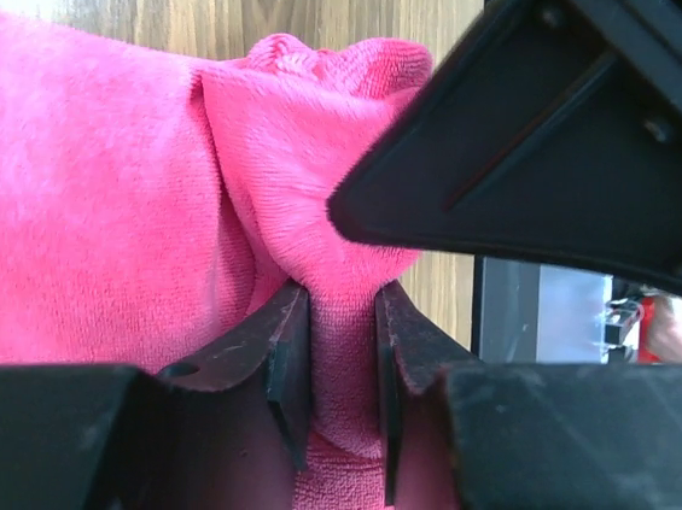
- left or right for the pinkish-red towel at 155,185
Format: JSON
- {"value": "left"}
